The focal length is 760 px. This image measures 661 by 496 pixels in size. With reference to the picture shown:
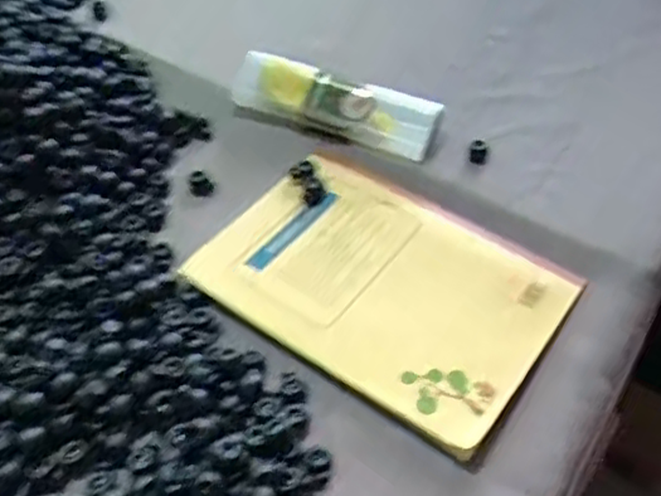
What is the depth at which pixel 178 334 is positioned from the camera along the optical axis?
43.1 centimetres

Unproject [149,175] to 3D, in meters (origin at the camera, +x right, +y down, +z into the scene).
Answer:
(-0.126, -0.051, 0.536)

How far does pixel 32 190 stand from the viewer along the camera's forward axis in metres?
0.495

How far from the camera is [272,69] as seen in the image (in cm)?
55.8

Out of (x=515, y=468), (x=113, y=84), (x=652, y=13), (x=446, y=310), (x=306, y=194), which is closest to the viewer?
(x=515, y=468)

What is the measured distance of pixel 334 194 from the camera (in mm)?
517

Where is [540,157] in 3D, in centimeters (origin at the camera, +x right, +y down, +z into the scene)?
(14.6, -6.3, 51.8)

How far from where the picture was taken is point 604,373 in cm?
41.5

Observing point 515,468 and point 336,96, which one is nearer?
point 515,468

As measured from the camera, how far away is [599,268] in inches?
17.60

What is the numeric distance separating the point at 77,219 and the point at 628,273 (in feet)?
1.123

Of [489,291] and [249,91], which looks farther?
[249,91]

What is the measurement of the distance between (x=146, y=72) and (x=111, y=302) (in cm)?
23.6

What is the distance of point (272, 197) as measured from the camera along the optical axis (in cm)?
50.8

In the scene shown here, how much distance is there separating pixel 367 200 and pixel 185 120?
0.515 feet

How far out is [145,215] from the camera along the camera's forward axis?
0.512 m

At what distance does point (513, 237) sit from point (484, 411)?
5.19 inches

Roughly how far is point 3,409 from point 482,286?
0.273 m

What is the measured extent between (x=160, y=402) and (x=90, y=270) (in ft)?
0.350

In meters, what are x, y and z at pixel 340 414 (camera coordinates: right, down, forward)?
(0.006, 0.091, 0.411)

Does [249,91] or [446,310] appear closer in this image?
[446,310]

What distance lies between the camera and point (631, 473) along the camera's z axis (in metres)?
0.880

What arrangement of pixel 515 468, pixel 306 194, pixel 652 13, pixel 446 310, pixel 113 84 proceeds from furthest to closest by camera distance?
1. pixel 652 13
2. pixel 113 84
3. pixel 306 194
4. pixel 446 310
5. pixel 515 468
